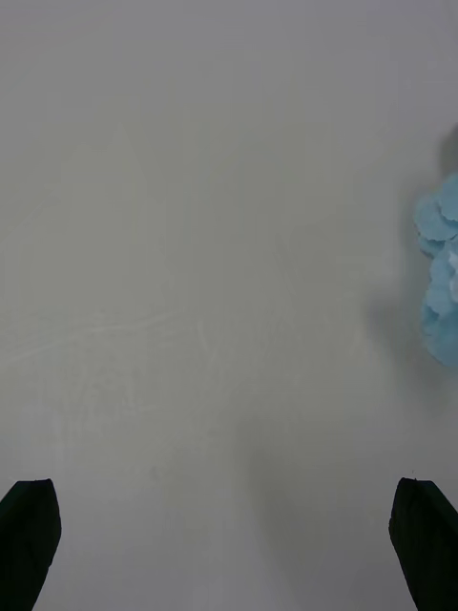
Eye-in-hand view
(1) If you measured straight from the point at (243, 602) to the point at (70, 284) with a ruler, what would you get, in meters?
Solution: 0.218 meters.
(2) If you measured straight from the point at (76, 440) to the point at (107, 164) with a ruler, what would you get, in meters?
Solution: 0.187 meters.
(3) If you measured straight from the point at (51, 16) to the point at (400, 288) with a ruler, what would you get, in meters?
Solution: 0.334 meters.
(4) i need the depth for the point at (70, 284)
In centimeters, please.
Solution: 24.8 centimeters.
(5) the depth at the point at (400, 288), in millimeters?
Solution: 240 millimeters.
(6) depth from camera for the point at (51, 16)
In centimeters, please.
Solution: 29.1 centimeters.
